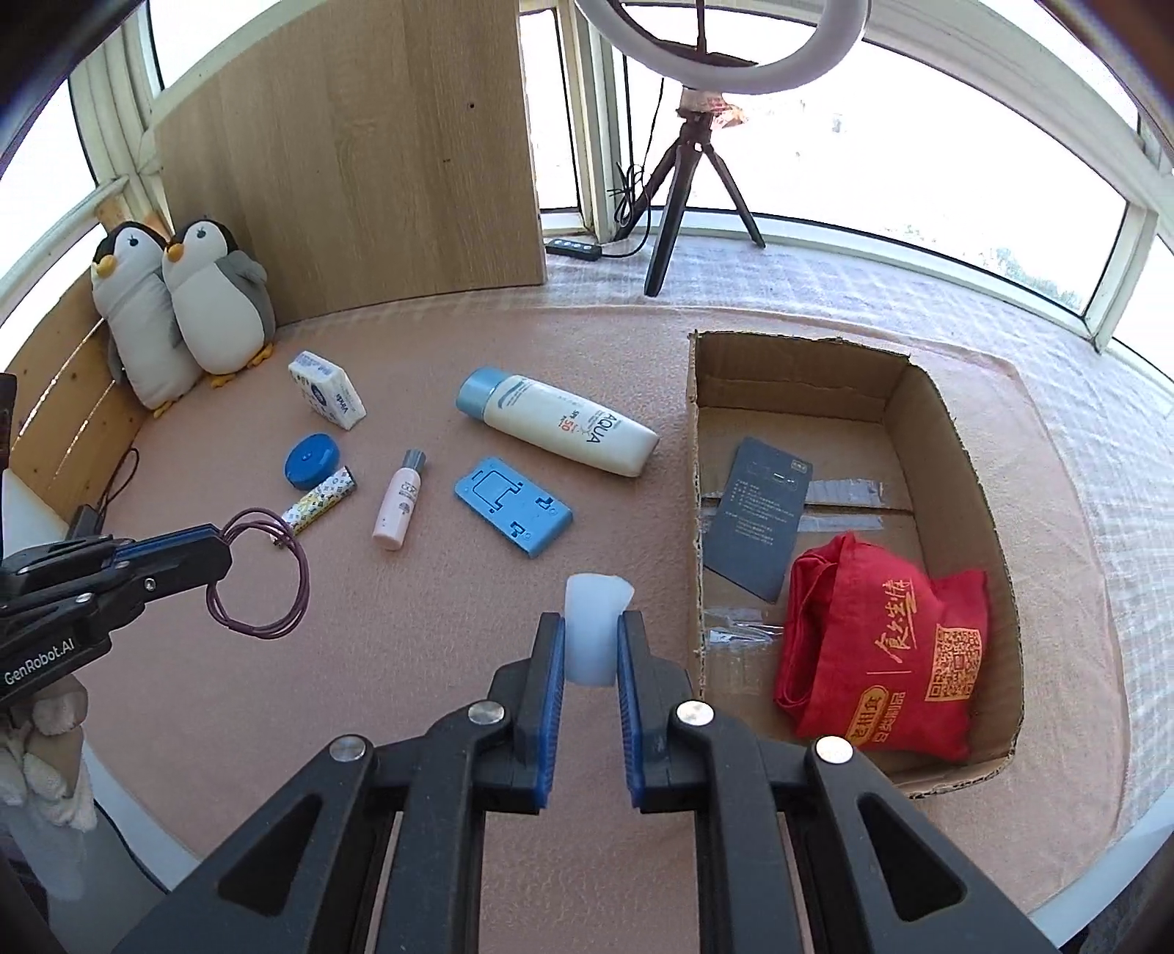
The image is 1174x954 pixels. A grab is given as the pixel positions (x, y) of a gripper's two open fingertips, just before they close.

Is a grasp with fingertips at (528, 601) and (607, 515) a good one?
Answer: No

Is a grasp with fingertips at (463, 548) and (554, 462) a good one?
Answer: No

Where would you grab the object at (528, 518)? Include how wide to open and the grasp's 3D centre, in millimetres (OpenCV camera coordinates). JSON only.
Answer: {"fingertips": [[475, 535], [542, 473]], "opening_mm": 59, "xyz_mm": [-50, -4, 280]}

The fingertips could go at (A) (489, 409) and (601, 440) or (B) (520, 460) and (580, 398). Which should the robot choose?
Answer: B

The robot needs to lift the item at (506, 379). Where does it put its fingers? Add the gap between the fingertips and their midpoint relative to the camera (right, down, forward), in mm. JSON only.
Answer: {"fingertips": [[504, 462], [577, 390]], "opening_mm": 79, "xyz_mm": [-32, -58, 306]}

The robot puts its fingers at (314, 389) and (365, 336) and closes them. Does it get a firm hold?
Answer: No

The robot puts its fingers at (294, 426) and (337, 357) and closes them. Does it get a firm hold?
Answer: Yes

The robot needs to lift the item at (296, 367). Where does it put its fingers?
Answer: [[304, 418], [354, 375]]

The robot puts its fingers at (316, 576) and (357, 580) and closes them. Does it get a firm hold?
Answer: No

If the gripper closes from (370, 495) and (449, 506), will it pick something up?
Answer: Yes

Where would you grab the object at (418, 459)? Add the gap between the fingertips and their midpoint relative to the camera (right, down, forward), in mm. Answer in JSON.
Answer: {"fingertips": [[360, 514], [453, 491]], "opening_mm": 70, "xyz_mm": [-122, -4, 284]}

